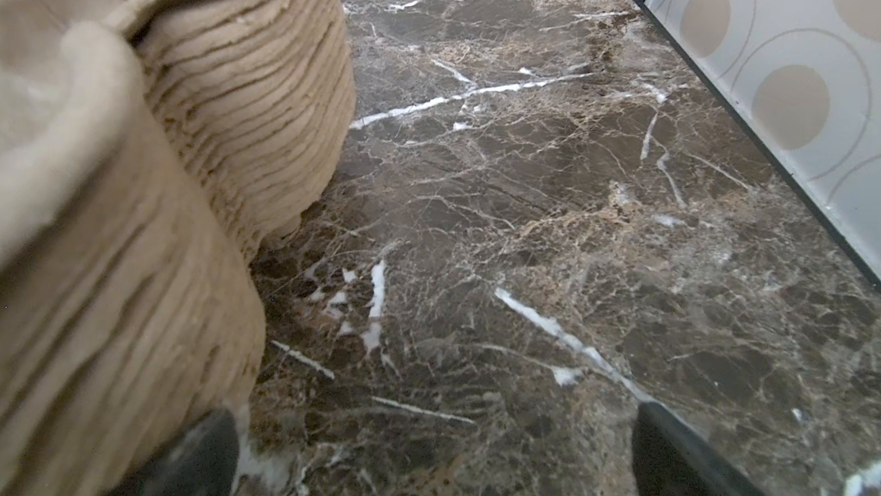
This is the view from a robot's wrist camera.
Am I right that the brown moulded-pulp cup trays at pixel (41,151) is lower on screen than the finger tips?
No.
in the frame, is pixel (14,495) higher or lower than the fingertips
Lower.
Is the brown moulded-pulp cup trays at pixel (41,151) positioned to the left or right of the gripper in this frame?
Left.
